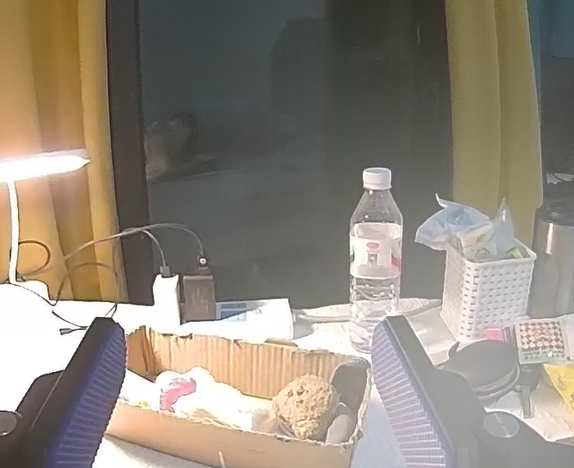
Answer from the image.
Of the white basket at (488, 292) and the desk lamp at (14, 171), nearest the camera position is the desk lamp.
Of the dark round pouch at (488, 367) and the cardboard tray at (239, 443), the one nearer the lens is the cardboard tray.
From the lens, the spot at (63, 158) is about 47.0 cm away.
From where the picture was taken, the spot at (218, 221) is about 110.3 cm away.
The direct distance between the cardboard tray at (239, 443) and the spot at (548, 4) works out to 160.4 cm.
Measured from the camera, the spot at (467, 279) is 59.2 cm away.
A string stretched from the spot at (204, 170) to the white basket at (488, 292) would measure 66.1 cm.
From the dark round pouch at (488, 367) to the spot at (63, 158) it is 49.0 cm.
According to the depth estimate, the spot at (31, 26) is 65.7 cm from the camera.
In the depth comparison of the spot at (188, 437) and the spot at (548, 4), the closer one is the spot at (188, 437).
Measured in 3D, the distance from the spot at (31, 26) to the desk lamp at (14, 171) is 35.6 cm.
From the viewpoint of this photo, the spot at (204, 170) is 105.2 cm away.
